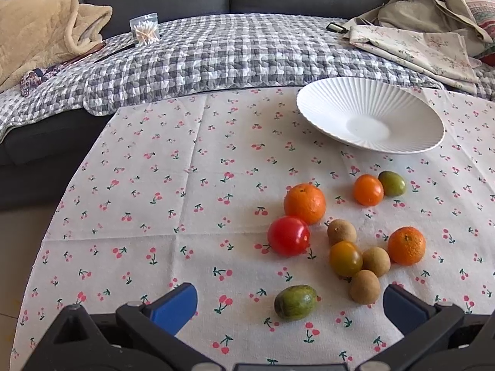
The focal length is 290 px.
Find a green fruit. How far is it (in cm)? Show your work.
Pixel: (296, 302)
Endpoints: (274, 308), (317, 297)
Span in pixels = √((317 - 274)² + (308 - 297)²) = 44 px
True span ≈ 3.5 cm
Distance from the camera = focal length · true span / span in pixels = 290 · 3.5 / 44 = 23.1 cm
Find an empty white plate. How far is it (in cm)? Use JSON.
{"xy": [409, 102], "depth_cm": 40.7}
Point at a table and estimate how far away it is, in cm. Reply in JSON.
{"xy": [140, 198], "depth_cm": 30.4}
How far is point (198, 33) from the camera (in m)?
0.57
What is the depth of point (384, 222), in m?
0.29
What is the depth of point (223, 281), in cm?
24.6
